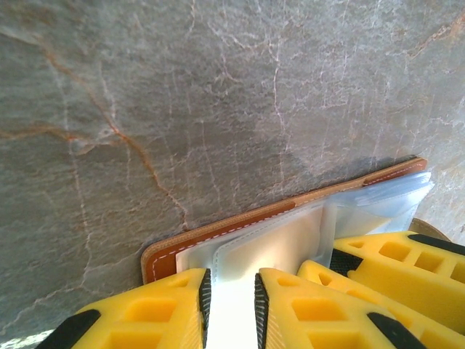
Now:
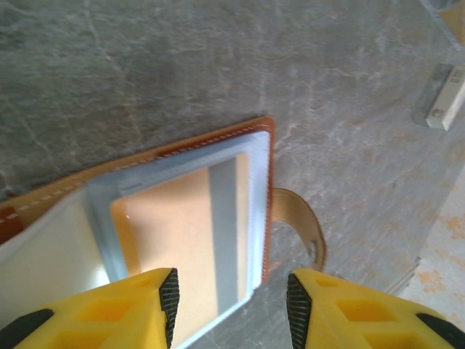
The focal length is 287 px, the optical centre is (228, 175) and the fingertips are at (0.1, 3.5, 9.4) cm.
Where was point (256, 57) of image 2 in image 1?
[380, 110]
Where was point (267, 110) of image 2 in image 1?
[377, 157]
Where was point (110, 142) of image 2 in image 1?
[261, 185]
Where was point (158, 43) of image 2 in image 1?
[315, 101]
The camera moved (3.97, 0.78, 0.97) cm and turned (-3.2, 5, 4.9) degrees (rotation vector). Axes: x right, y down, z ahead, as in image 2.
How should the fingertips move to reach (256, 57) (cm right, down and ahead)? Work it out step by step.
In image 1: (380, 110)
Lens distortion: small
Without the rotation = (380, 110) rotated by (3.2, -5, -4.9) degrees = (345, 84)
Shift in x = 345 - 256 = 89 px
Pixels from centre = 345 - 228 = 117 px
Depth = (focal length * move right - pixels from centre * move ahead) / shift = (287 * 3.97 - 117 * 0.97) / 89 = (1139.39 - 113.49) / 89 = 1025.9 / 89 = 11.5 cm
Right of the camera = (x - centre x) * depth / focal length = (256 - 228) * 11.5 / 287 = 1.1 cm
Down from the camera = (y - centre y) * depth / focal length = (57 - 175) * 11.5 / 287 = -4.7 cm
From the fingertips = (right, down, depth) - fingertips = (1.1, -4.7, 11.5) - (0.1, 3.5, 9.4) = (1.0, -8.2, 2.1) cm
If I closed now, would that point be between the fingertips? no
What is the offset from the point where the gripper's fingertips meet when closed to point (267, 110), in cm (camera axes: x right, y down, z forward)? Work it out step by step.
In image 1: (377, 157)
Lens distortion: small
Without the rotation = (377, 157) rotated by (3.2, -5, -4.9) degrees = (345, 131)
Shift in x = 345 - 267 = 78 px
Pixels from centre = 345 - 228 = 117 px
Depth = (focal length * move right - pixels from centre * move ahead) / shift = (287 * 3.97 - 117 * 0.97) / 78 = (1139.39 - 113.49) / 78 = 1025.9 / 78 = 13.2 cm
Right of the camera = (x - centre x) * depth / focal length = (267 - 228) * 13.2 / 287 = 1.8 cm
Down from the camera = (y - centre y) * depth / focal length = (110 - 175) * 13.2 / 287 = -3.0 cm
From the fingertips = (right, down, depth) - fingertips = (1.8, -3.0, 13.2) - (0.1, 3.5, 9.4) = (1.7, -6.5, 3.8) cm
If I closed now, would that point be between the fingertips? no
